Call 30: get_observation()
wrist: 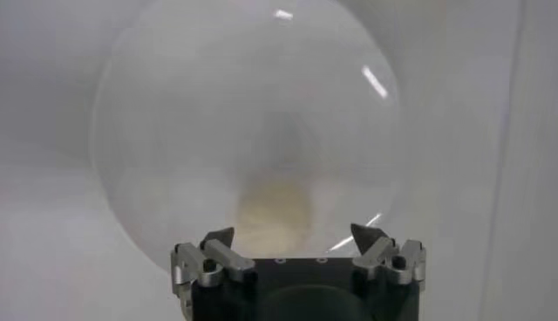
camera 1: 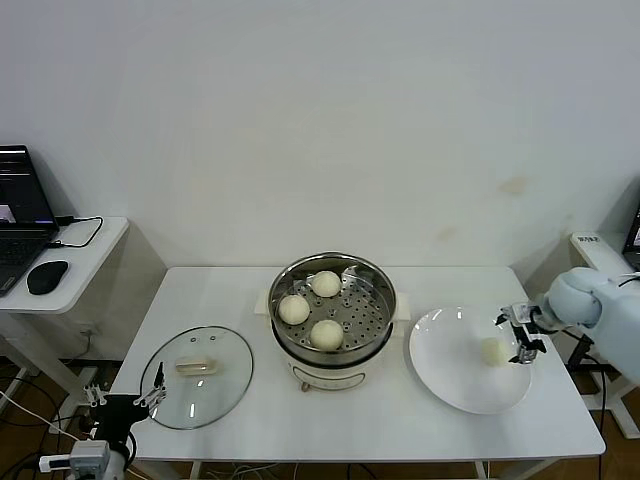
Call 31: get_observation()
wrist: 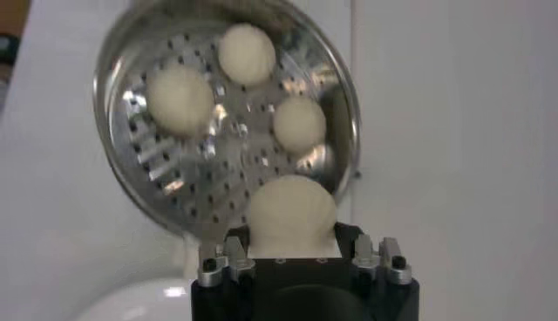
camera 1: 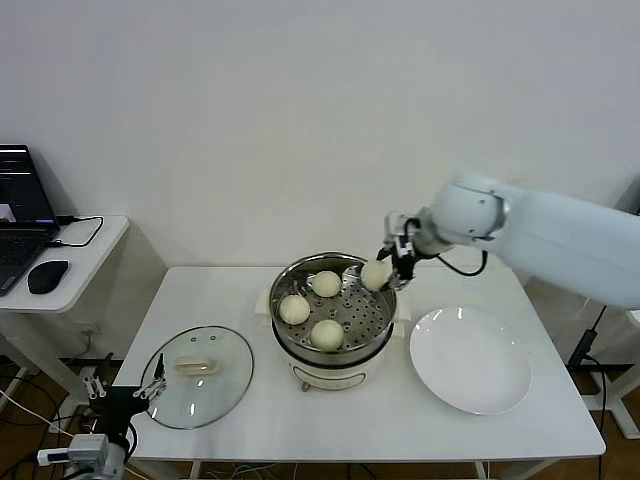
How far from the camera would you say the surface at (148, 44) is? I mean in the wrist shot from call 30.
Approx. 24.8 cm.
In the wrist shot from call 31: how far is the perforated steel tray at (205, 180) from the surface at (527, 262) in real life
Approx. 41.9 cm.
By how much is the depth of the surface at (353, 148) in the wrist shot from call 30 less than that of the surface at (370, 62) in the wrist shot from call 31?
32.6 cm.
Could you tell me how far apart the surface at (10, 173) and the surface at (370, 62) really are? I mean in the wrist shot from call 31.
Approx. 67.5 cm.
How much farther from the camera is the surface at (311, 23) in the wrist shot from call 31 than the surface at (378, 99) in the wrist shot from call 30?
5.4 cm.
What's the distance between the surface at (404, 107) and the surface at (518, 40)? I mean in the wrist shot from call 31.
Approx. 19.5 cm.
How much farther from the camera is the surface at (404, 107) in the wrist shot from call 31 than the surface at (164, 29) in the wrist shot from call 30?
30.7 cm.
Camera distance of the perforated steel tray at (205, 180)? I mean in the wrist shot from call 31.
Approx. 34.4 cm.
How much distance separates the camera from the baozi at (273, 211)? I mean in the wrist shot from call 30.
Approx. 31.0 cm.
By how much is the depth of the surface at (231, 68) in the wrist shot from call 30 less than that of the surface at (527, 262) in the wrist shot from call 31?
7.8 cm.
